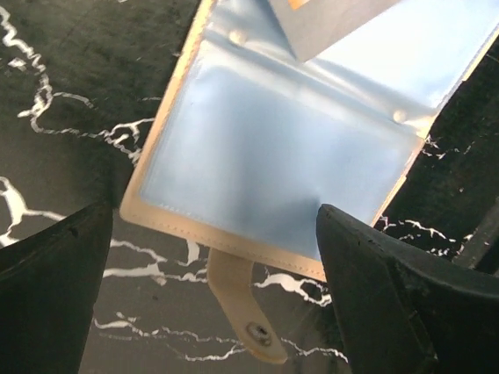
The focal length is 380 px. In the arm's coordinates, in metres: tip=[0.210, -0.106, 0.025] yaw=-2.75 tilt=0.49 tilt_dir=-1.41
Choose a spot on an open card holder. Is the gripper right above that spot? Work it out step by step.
Open card holder: pixel (265, 154)
Where the gripper would land: (210, 203)
Offset right in the image ≈ 0.022 m
Offset up in the image ≈ 0.021 m
Image right, in the arm's axes = (cos(yaw), sin(yaw)) = (cos(-2.75), sin(-2.75)) = (-0.924, -0.382)
Image up, in the arm's axes = (-sin(yaw), cos(yaw)) = (0.382, -0.924)
Move = offset right × image right + offset up × image up = 0.022 × (-0.924, -0.382) + 0.021 × (0.382, -0.924) = (-0.012, -0.028) m
Goal = tip + move = (0.210, -0.106) + (-0.012, -0.028) = (0.198, -0.134) m
Distance to move = √((-0.012)² + (-0.028)²) = 0.030 m
Lined up (within 0.02 m)? 0.030 ≥ 0.02, so no
